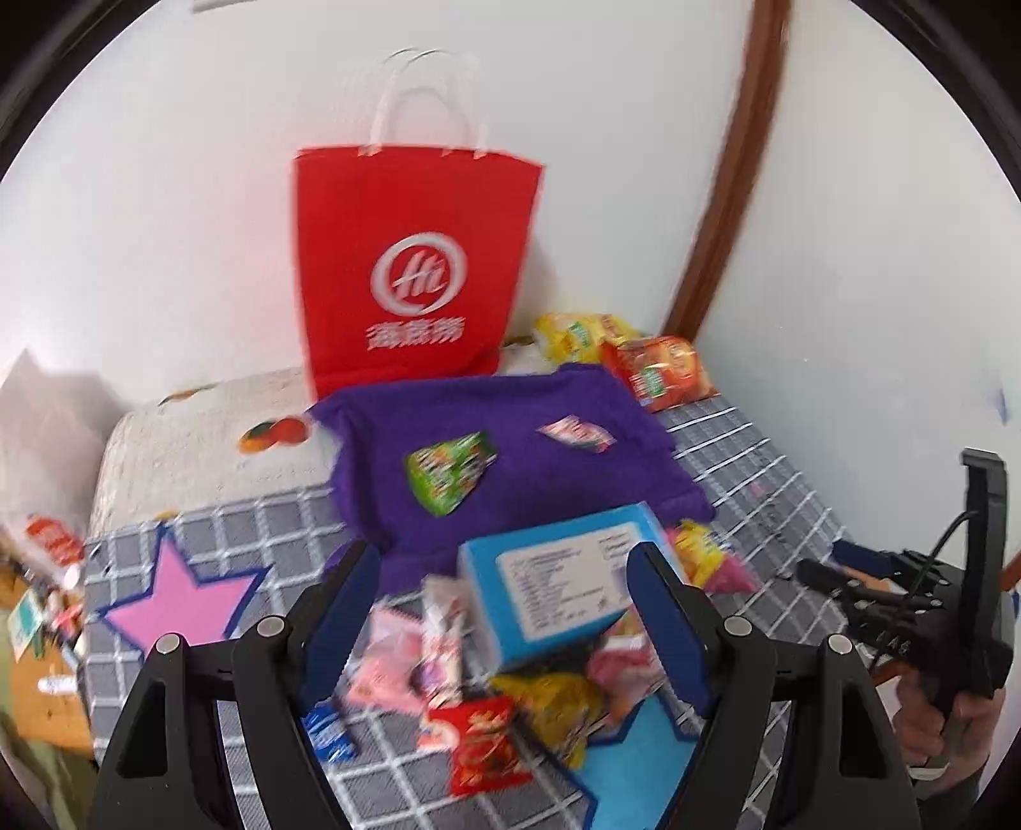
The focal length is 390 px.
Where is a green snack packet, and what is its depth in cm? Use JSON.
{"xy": [445, 471], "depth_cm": 33.0}
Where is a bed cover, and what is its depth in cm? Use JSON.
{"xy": [771, 514], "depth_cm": 41.1}
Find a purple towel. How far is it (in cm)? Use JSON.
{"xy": [540, 479], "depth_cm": 38.7}
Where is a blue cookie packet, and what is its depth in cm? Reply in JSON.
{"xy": [331, 742], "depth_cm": 18.6}
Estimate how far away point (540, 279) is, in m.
0.554
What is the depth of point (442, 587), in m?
0.247
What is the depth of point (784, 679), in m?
0.054
